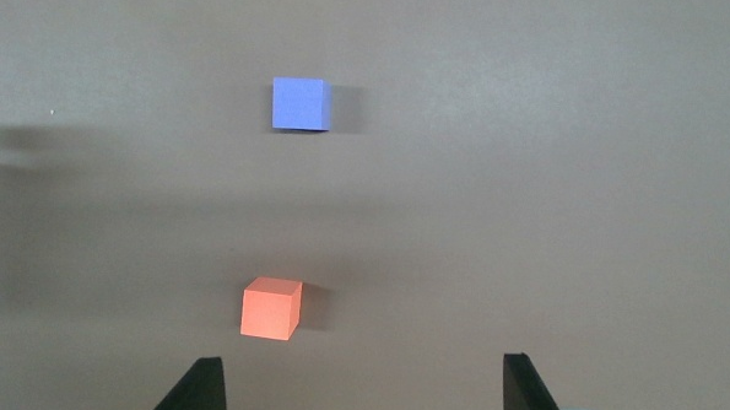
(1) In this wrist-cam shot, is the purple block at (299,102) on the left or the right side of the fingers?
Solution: left
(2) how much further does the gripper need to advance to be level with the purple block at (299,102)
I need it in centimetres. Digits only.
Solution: 42.0
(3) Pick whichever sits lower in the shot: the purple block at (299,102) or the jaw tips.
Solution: the jaw tips
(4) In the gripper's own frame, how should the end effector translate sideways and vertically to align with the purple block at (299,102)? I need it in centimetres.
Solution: 9.9 left; 11.8 up
